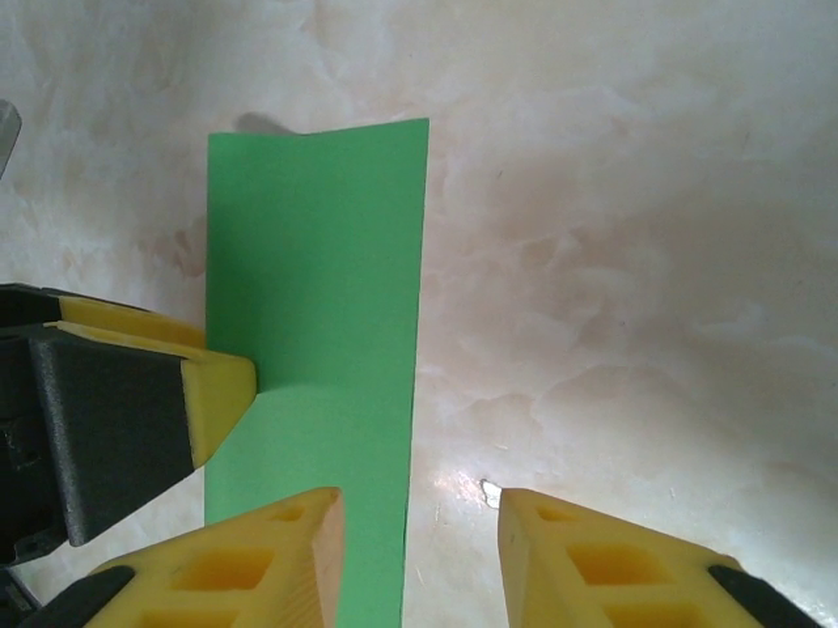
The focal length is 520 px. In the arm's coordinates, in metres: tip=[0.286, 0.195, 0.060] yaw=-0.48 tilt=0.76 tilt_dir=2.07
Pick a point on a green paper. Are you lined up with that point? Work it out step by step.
Green paper: pixel (316, 238)
Going straight down, the gripper lands at: (542, 446)
Gap right in the image ≈ -0.082 m
Gap up in the image ≈ 0.059 m
Image right, in the arm's axes = (cos(yaw), sin(yaw)) = (cos(-0.48), sin(-0.48)) = (0.887, -0.462)
Image up, in the arm's axes = (-sin(yaw), cos(yaw)) = (0.462, 0.887)
Move = gap right × image right + gap up × image up = -0.082 × (0.887, -0.462) + 0.059 × (0.462, 0.887) = (-0.045, 0.090) m
Goal = tip + move = (0.286, 0.195) + (-0.045, 0.090) = (0.241, 0.285) m
Distance to move = √((-0.045)² + 0.090²) = 0.101 m
Lined up (within 0.02 m)? 0.101 ≥ 0.02, so no
